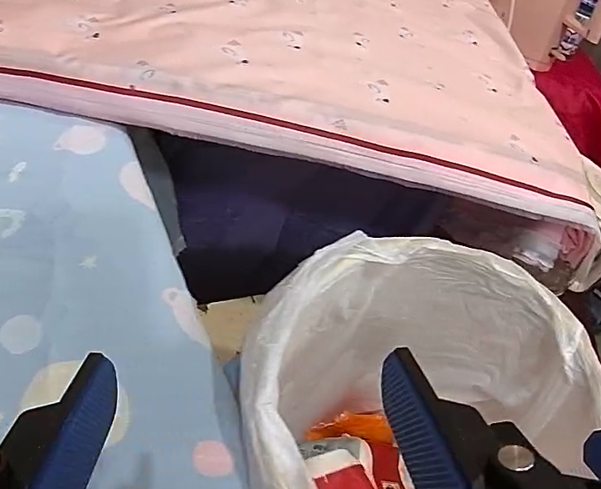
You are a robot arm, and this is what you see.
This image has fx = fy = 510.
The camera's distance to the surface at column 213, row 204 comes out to six hundred thirty millimetres.
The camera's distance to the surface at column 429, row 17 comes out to five hundred seventy-seven millimetres.
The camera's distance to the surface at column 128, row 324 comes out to two hundred sixty millimetres.
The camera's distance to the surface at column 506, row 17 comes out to six hundred twenty-five millimetres.
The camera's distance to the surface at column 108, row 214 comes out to three hundred two millimetres.
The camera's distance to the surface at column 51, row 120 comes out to three hundred forty-three millimetres.
